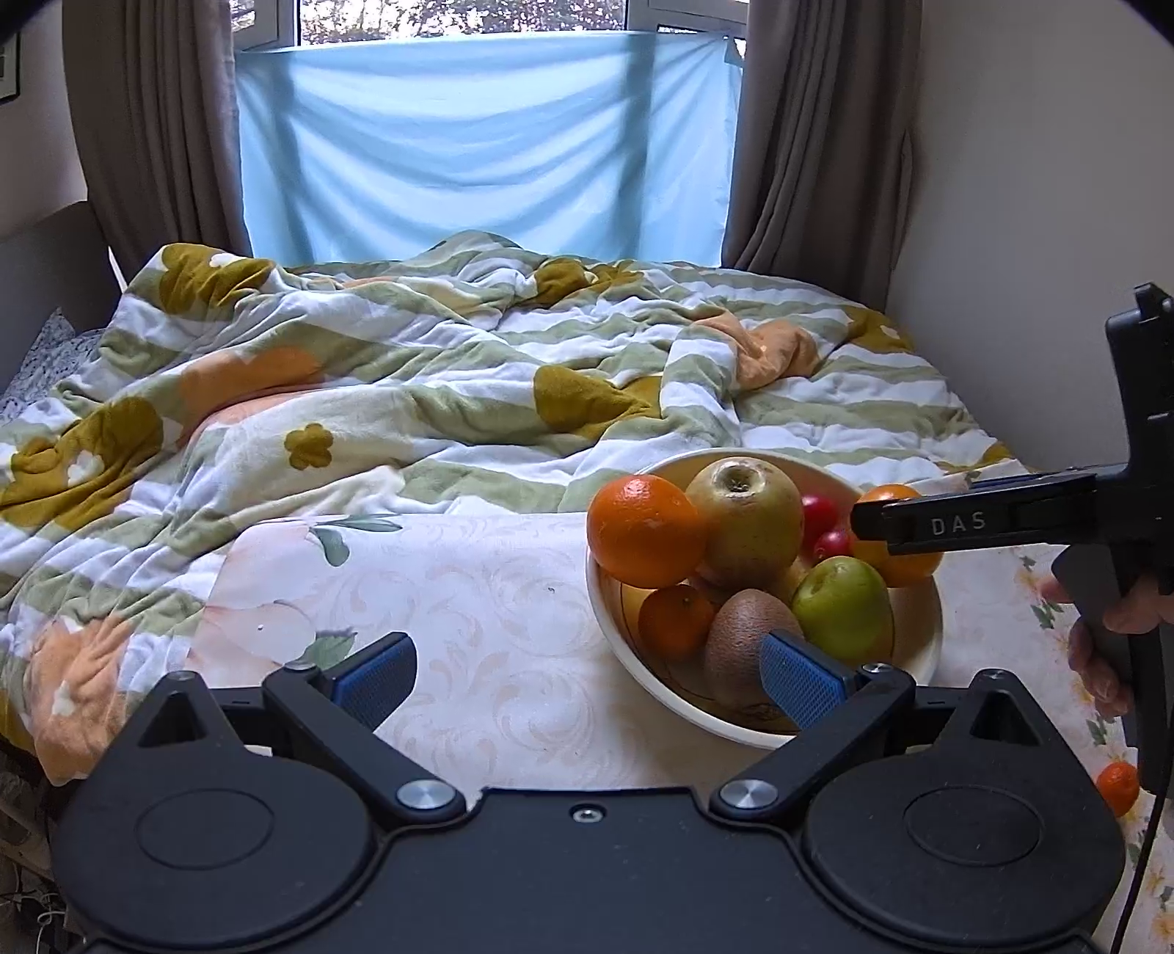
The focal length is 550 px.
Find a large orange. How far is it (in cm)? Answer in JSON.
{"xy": [646, 530], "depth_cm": 24.0}
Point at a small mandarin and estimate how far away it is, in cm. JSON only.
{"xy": [676, 621], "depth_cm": 24.8}
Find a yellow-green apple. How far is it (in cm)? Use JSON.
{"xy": [745, 522], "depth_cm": 26.3}
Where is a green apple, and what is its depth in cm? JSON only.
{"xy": [844, 610], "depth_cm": 23.6}
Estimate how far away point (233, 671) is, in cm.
24.2
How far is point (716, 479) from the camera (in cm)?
27.8
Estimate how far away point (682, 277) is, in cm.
110.1
